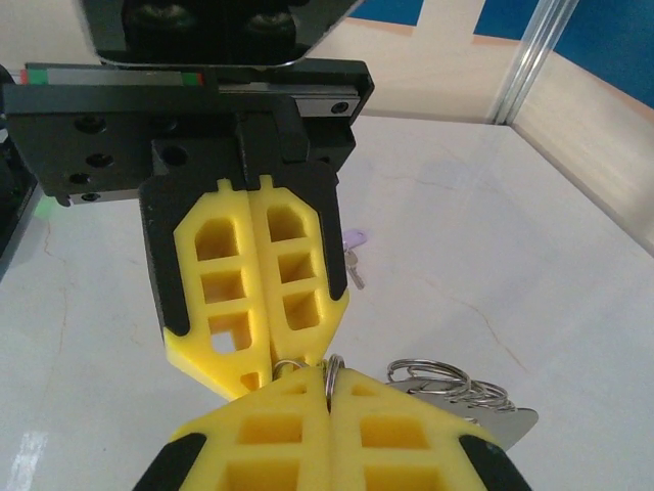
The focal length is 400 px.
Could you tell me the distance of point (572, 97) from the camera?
654 mm

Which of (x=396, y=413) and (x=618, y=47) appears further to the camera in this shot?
(x=618, y=47)

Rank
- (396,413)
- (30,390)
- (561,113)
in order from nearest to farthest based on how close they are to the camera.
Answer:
(396,413), (30,390), (561,113)

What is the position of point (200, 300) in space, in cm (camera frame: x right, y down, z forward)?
(-3.0, 1.3, 9.8)

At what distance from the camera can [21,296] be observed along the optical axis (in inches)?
12.26

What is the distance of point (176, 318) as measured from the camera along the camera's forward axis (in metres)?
0.10

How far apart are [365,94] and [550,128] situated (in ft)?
2.29

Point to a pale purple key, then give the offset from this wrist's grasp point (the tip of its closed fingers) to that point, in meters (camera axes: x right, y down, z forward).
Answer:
(354, 243), offset (0.029, -0.035, 0.330)

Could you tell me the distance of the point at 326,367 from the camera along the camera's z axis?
89 millimetres

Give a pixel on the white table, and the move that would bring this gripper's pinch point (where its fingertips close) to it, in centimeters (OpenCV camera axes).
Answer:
[460,235], offset (15.7, -4.5, 37.5)

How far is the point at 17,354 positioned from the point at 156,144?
0.27 metres

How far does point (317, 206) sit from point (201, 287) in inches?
1.50

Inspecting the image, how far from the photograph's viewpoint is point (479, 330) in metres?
0.37

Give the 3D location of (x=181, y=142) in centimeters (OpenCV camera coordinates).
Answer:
(-3.7, -2.6, 10.3)

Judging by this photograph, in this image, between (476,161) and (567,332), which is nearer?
(567,332)

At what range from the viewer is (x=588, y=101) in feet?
2.06

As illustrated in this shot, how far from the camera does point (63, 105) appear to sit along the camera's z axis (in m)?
0.09

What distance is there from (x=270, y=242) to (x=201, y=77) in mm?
49

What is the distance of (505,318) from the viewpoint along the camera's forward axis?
0.38 m
